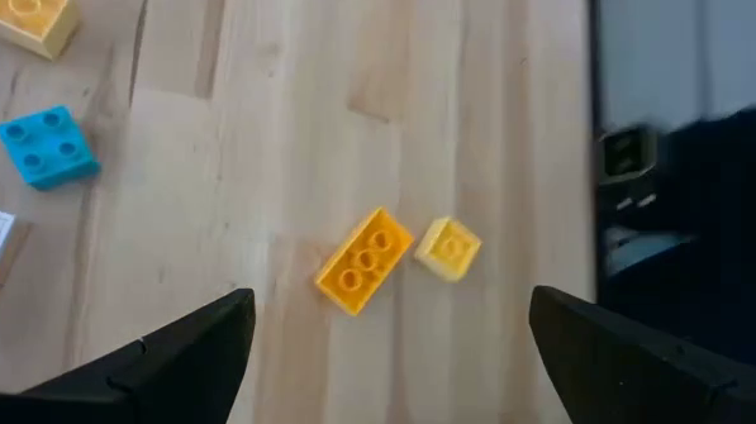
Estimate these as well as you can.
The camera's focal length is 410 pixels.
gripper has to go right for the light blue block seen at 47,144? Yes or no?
No.
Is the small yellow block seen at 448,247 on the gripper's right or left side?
right
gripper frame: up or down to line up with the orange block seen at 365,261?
down
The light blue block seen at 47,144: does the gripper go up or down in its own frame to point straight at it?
up
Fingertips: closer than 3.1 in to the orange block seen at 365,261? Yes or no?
No.
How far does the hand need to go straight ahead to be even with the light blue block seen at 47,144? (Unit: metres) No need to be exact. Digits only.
0.11
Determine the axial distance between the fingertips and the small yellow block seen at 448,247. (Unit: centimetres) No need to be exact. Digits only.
16
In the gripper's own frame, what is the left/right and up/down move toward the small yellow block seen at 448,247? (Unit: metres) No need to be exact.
right 0.05, down 0.05
